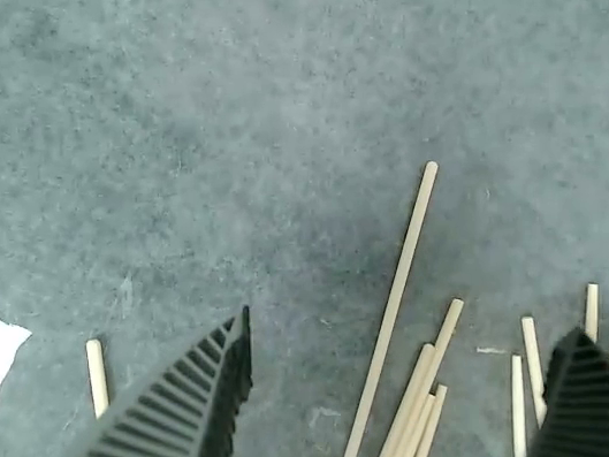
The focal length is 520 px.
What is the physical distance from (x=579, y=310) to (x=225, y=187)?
0.662ft

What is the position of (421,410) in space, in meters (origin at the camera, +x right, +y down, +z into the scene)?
(0.058, 0.090, 0.258)

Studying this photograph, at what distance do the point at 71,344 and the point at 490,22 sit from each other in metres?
0.253

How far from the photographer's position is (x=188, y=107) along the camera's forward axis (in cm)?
23.1

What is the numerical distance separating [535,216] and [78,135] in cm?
22.7

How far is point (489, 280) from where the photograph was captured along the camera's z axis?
10.67 inches

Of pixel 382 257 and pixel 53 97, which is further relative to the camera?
pixel 382 257

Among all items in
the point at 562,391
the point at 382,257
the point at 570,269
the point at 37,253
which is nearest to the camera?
the point at 562,391

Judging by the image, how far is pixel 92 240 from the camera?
0.220 meters

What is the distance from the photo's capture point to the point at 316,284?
247 mm

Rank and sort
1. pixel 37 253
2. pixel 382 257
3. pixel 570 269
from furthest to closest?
pixel 570 269, pixel 382 257, pixel 37 253

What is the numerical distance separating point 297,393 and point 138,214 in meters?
0.110

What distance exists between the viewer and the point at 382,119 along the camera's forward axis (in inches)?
10.05

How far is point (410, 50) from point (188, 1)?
4.23 inches

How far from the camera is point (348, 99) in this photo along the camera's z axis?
250mm

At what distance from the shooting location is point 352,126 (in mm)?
251

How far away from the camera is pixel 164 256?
0.228 meters

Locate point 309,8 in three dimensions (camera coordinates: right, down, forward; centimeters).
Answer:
(0.2, -10.2, 24.5)

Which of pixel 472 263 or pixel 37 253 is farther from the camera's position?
pixel 472 263

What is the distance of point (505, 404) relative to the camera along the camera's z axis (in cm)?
27.4

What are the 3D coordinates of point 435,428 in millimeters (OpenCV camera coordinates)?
(66, 102, 264)

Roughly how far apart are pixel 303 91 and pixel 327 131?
0.071ft

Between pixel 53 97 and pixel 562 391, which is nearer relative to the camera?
pixel 562 391
